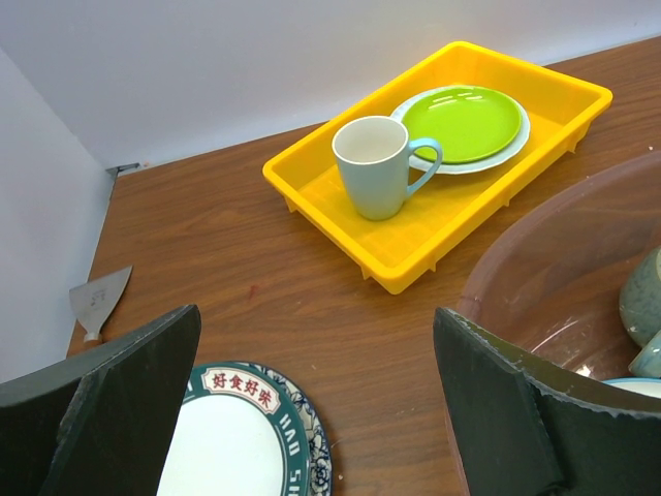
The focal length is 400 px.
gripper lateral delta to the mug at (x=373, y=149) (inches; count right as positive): +2
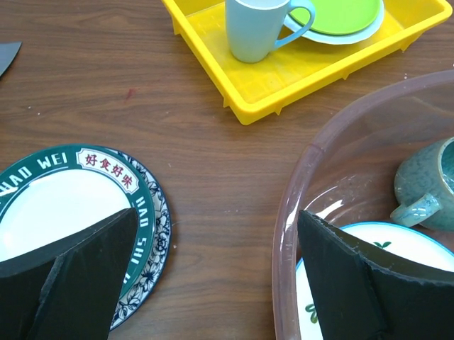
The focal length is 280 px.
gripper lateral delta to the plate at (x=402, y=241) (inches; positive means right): +7
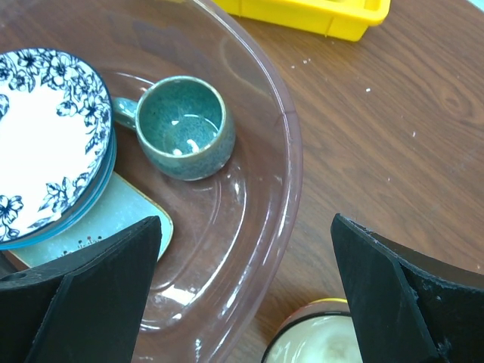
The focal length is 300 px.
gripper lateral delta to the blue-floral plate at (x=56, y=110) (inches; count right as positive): -8
